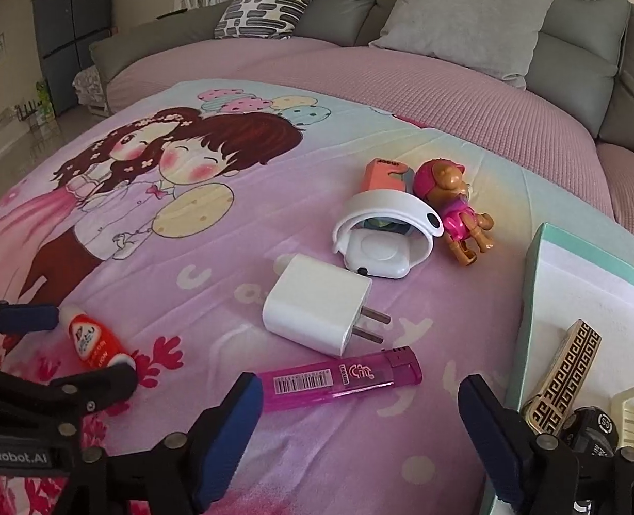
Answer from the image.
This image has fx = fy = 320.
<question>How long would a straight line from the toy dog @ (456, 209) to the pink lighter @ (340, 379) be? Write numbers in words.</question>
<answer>twelve centimetres</answer>
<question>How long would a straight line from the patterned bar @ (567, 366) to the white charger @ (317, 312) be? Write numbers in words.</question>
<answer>thirteen centimetres</answer>
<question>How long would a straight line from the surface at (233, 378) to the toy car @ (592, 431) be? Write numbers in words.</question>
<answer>seventeen centimetres</answer>
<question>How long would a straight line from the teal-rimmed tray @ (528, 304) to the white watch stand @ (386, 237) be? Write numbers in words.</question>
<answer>nine centimetres</answer>
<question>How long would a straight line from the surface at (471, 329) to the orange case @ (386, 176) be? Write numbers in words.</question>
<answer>twelve centimetres</answer>
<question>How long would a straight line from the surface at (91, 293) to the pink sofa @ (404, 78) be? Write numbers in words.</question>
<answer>fifty-four centimetres</answer>
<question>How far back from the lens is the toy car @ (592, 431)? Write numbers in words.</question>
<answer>eight centimetres</answer>
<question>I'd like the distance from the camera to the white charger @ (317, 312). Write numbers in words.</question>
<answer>fourteen centimetres</answer>
